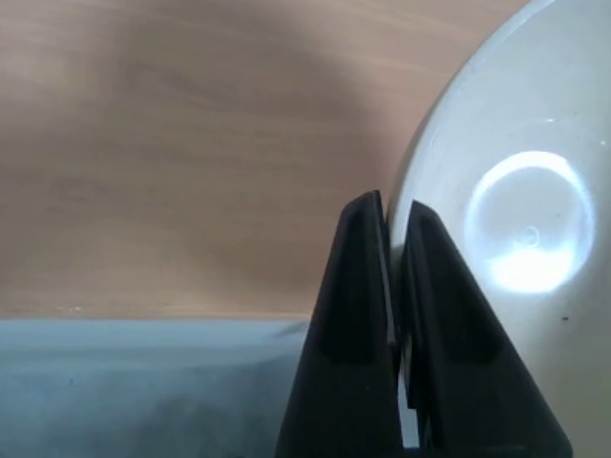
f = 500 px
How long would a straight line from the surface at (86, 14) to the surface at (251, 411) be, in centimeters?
84.5
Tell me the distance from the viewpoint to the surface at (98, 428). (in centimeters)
85.8
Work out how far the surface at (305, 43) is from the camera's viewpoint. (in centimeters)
23.7
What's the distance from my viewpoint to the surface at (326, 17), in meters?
0.245
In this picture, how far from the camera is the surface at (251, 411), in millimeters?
938
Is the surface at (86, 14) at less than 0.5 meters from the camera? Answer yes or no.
yes
